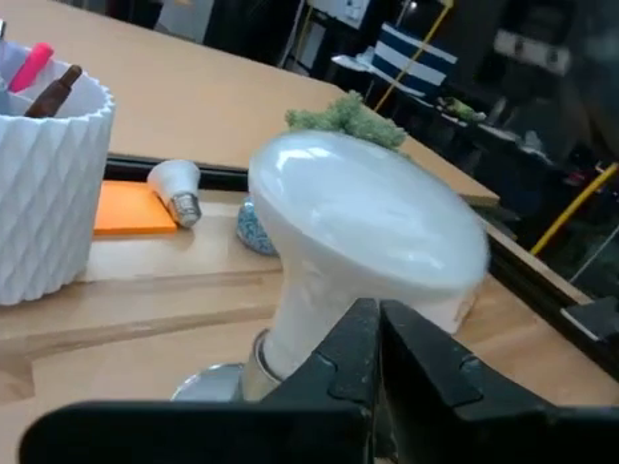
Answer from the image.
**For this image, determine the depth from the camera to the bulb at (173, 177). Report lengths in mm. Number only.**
392

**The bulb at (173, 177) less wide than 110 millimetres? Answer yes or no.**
yes

